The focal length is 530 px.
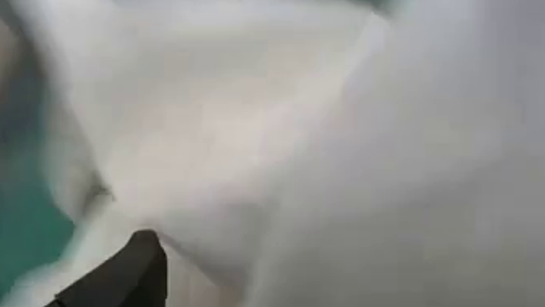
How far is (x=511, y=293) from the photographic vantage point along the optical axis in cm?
7.5

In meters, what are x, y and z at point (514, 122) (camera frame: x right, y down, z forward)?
(0.034, -0.004, 0.078)

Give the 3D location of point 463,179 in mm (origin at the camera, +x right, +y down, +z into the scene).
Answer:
(27, 4, 79)

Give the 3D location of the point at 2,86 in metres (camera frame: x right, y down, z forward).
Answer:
(-0.141, -0.035, 0.262)

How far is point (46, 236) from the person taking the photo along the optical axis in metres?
0.258

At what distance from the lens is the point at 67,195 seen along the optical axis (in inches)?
10.08

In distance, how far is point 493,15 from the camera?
0.082 metres

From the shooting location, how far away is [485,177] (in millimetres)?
78

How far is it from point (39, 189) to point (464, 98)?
0.773 feet

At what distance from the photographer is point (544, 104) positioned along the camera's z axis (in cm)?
7.8

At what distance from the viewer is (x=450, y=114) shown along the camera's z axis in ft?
0.266

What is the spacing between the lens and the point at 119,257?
0.290 feet

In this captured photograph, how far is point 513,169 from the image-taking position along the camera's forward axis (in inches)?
3.03
